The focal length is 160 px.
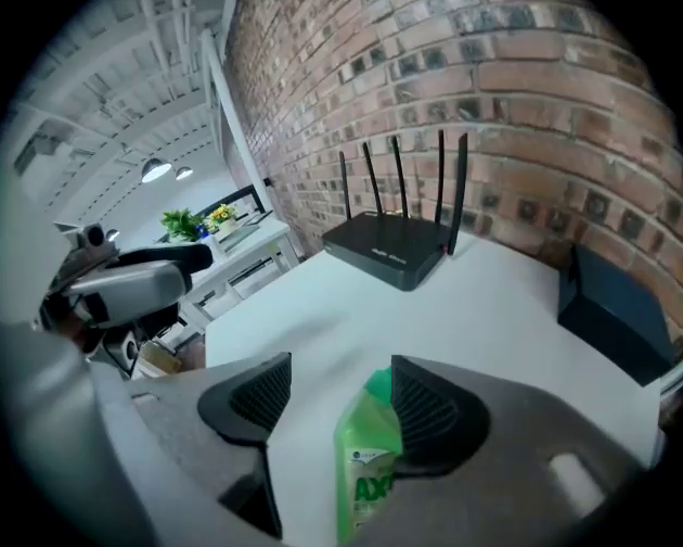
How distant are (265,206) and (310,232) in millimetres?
490

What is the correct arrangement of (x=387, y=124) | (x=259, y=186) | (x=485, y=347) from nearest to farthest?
(x=485, y=347), (x=387, y=124), (x=259, y=186)

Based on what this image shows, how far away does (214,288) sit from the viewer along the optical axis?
1.828 feet

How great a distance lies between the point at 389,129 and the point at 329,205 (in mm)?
495

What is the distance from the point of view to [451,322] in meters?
0.20

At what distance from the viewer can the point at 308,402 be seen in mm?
169

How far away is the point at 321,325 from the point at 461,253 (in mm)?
301

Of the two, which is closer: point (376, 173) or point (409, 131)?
point (409, 131)

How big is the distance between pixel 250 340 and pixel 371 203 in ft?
1.76

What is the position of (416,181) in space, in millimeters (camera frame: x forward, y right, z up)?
(366, 193, 235)

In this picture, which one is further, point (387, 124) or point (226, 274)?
point (226, 274)

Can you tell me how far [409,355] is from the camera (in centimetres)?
18.2

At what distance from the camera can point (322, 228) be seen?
3.274 feet

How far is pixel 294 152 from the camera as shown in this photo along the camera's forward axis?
0.74 meters

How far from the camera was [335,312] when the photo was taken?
0.26 m

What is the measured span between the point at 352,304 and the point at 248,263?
0.54 metres

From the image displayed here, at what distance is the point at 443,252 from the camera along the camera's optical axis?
10.90 inches

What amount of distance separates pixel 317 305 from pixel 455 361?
224mm

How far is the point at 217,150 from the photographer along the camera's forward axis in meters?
3.05

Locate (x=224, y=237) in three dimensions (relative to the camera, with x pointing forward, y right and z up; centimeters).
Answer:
(79.3, -65.2, 20.3)

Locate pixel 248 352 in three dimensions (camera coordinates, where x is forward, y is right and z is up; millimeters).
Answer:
(241, -157, -134)

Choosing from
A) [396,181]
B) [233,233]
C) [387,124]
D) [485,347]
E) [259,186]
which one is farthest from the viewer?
[259,186]

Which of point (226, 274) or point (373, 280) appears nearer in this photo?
point (373, 280)
